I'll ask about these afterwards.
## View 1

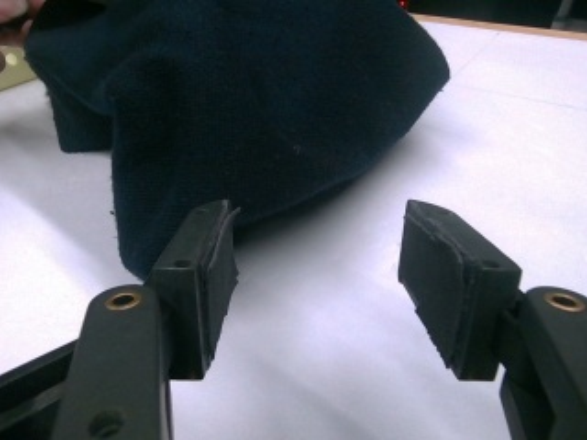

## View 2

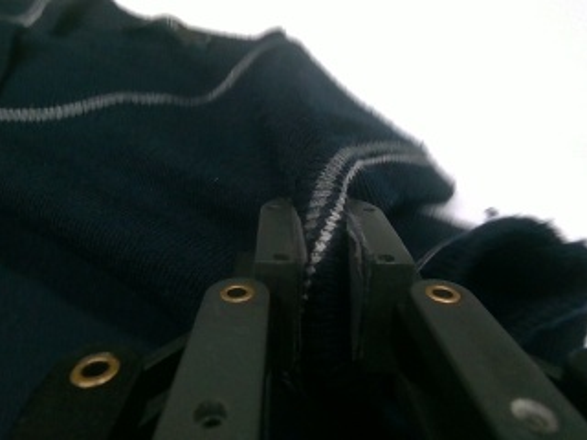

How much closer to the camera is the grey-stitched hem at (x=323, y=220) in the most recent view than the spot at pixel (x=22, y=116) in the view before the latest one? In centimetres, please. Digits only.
21.3
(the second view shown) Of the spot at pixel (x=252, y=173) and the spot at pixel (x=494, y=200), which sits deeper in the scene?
spot at pixel (x=494, y=200)
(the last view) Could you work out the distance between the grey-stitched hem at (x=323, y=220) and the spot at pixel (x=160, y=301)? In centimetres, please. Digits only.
5.0
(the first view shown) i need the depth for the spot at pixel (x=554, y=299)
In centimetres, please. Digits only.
7.0
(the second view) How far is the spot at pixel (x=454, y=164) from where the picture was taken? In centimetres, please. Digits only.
18.4
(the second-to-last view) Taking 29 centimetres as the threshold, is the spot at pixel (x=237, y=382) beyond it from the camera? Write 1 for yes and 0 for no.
0
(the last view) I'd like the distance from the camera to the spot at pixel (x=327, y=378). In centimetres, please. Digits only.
8.4
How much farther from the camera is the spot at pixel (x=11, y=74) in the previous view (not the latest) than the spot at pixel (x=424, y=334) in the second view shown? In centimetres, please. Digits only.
28.8
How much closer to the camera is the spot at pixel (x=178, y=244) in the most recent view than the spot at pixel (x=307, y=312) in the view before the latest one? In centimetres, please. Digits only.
4.5
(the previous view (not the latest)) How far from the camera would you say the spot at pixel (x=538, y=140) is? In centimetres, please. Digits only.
24.7
